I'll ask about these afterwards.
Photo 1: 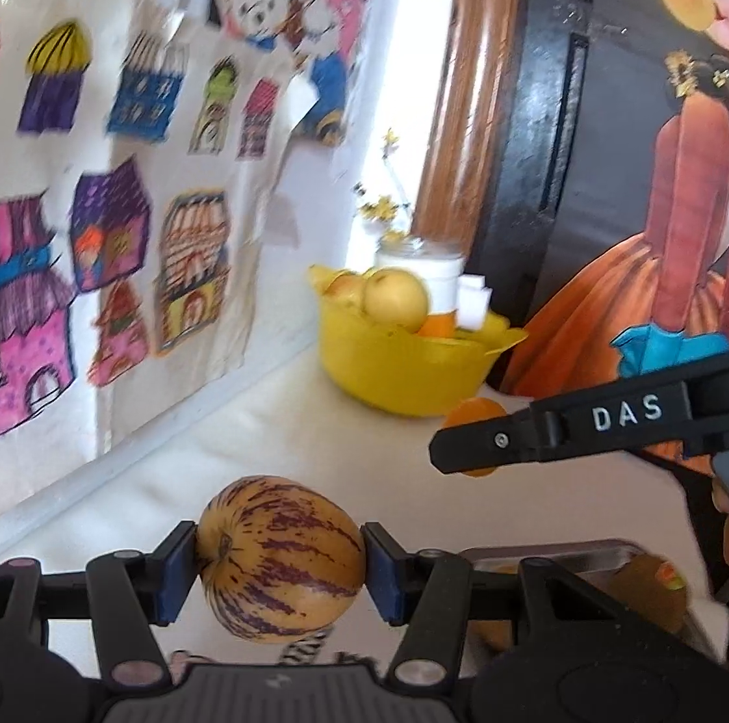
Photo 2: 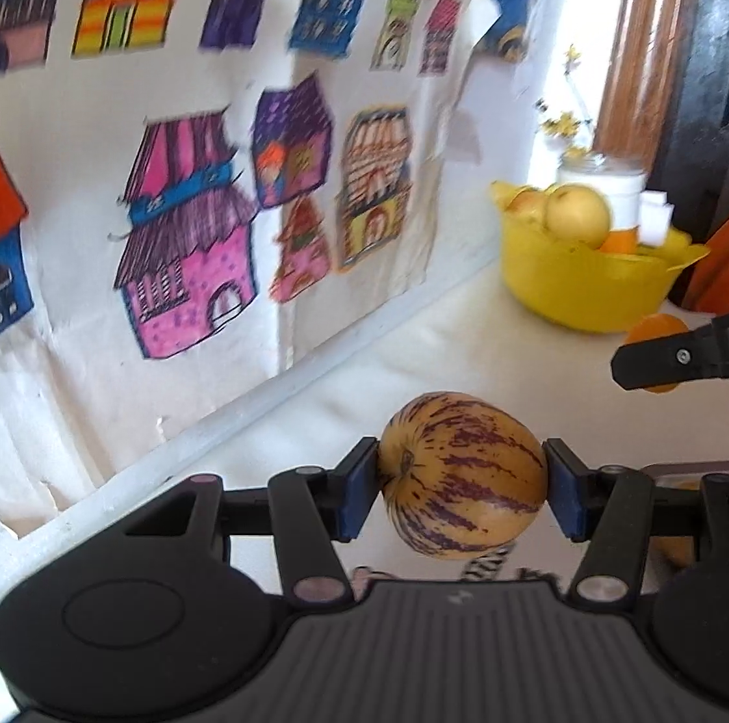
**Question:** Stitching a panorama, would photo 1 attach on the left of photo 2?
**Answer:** no

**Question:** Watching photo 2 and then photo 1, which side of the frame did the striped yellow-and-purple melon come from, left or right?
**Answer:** right

